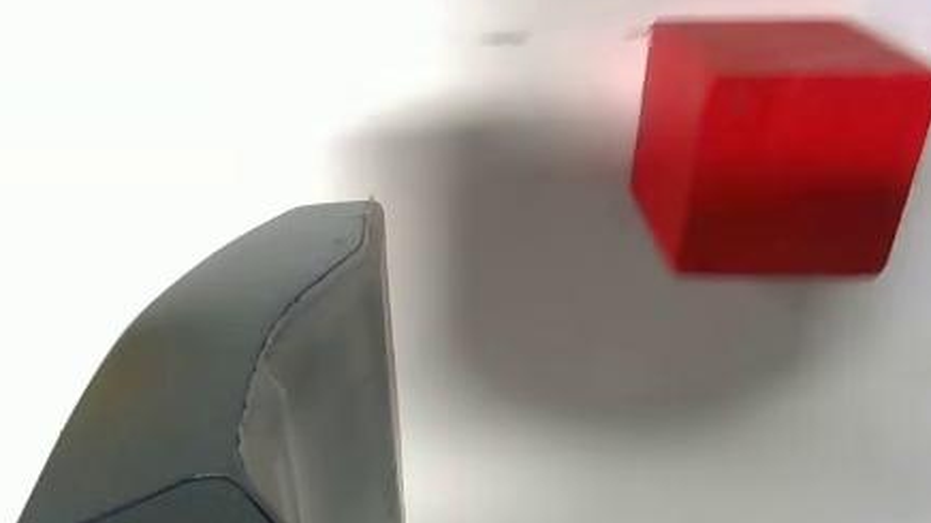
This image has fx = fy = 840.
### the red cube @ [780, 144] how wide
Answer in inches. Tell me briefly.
To grasp the red cube @ [780, 144], the gripper must open about 2.1 inches.

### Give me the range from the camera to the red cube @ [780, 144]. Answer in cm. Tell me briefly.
Seen from the camera, the red cube @ [780, 144] lies at a depth of 14.5 centimetres.

